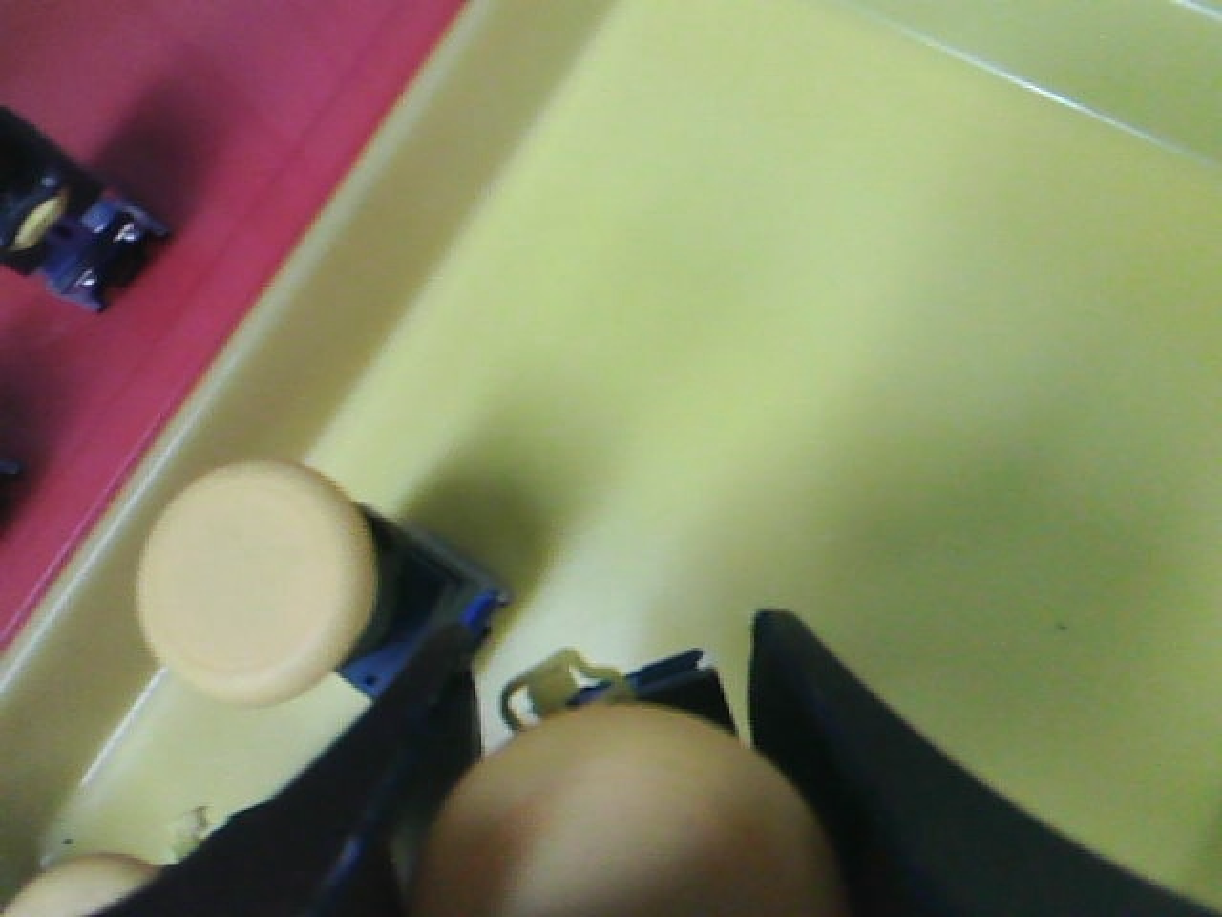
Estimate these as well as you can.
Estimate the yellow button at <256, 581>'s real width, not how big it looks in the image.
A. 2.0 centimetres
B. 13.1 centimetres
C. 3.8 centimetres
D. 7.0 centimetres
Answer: C
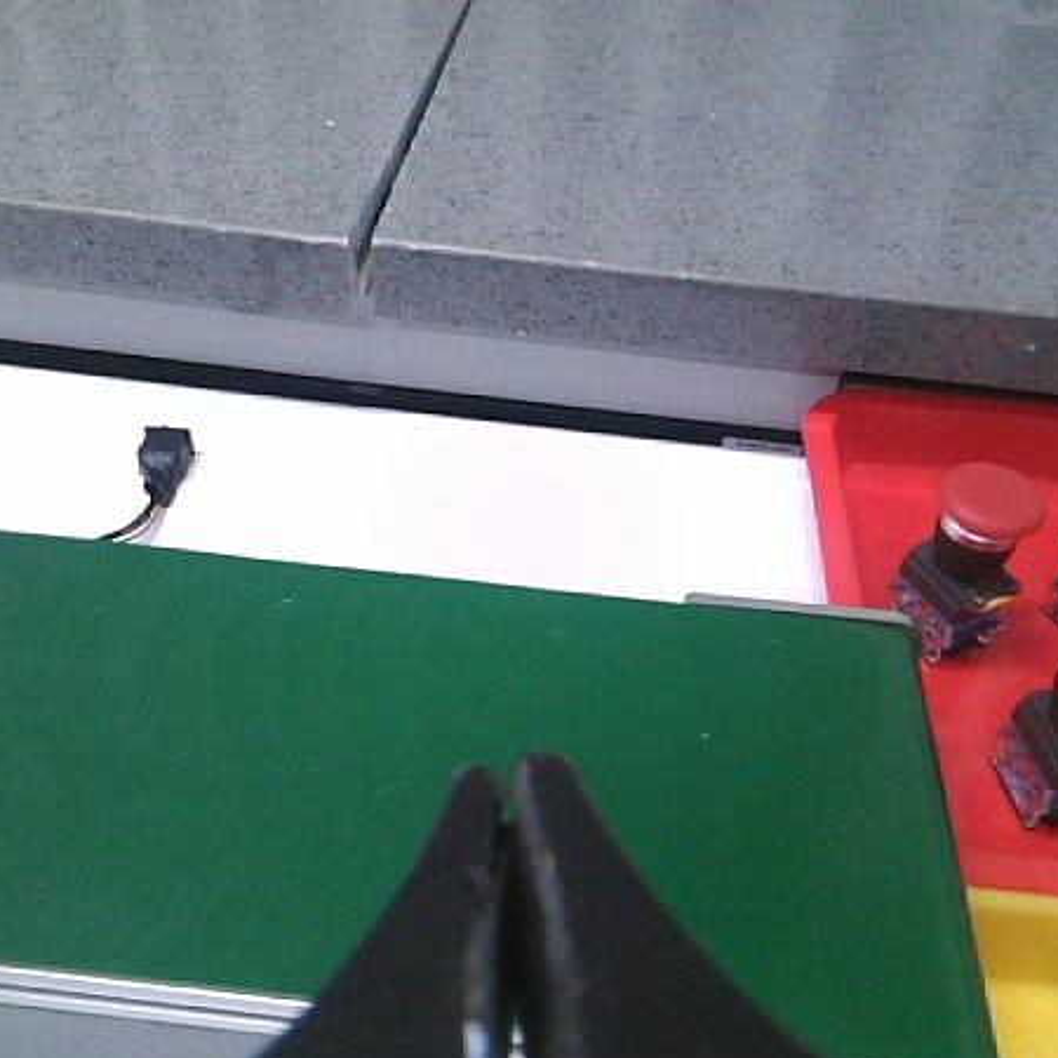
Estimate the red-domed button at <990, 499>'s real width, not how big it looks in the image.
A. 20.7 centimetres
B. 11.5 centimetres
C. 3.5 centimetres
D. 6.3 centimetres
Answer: C
